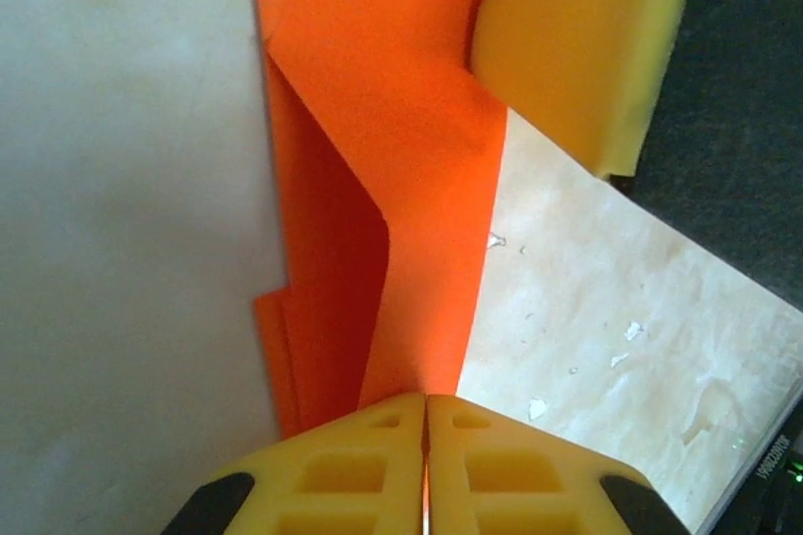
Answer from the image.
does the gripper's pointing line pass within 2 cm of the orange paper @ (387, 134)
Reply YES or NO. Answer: NO
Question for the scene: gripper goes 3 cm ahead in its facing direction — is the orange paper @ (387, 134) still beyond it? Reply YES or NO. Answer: NO
